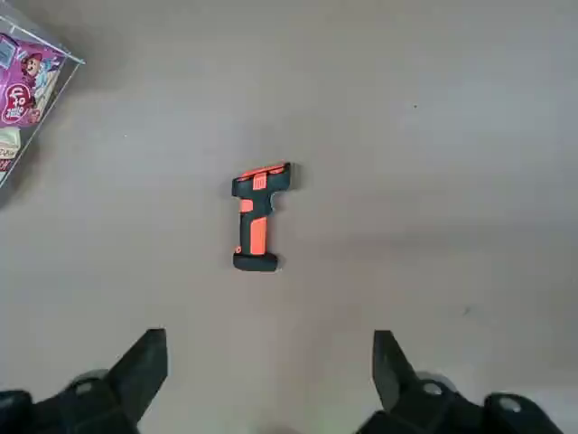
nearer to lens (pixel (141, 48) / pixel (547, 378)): pixel (141, 48)
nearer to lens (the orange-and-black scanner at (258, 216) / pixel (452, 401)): pixel (452, 401)
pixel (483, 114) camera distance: 60.2 centimetres
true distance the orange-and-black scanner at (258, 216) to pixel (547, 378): 64.9 centimetres
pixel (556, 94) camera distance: 59.5 centimetres
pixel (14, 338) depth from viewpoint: 66.9 centimetres
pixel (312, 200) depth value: 62.9 centimetres
